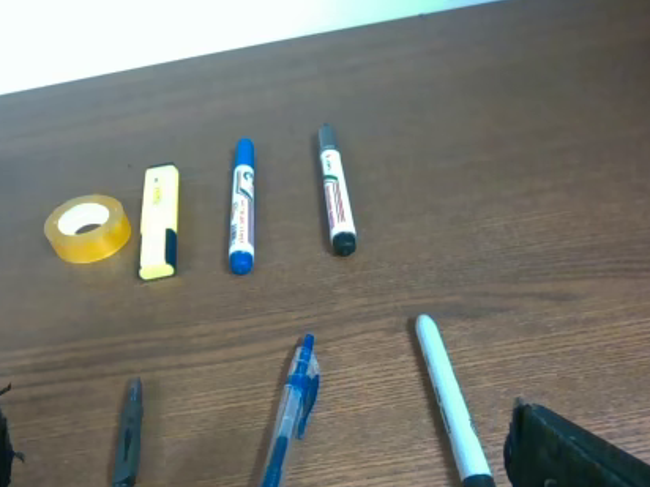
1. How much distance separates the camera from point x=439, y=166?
The depth is 38.8 cm.
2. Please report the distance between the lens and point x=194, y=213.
Maybe 36.5 cm.
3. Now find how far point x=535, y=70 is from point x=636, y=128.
Straight line: 11.3 cm.
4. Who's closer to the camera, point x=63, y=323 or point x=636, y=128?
Point x=63, y=323 is nearer.
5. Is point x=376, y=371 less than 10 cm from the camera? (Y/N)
N
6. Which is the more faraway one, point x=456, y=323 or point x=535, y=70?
Point x=535, y=70 is more distant.
